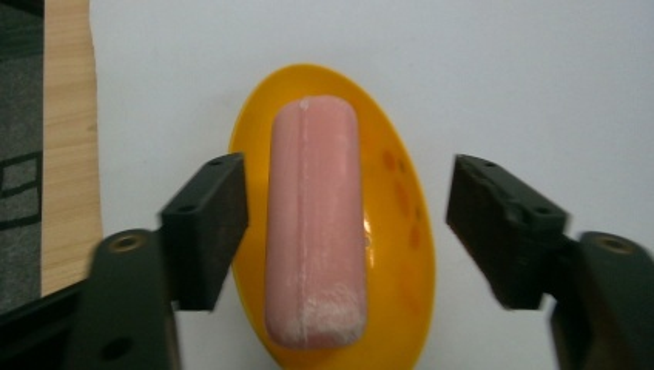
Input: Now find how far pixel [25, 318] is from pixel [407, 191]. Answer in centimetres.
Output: Around 11.4 centimetres.
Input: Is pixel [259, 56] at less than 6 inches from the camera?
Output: No
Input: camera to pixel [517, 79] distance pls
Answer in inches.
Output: It's 8.6 inches away.
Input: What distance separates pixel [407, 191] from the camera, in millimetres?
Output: 131 millimetres from the camera.
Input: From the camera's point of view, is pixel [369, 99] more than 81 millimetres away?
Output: Yes
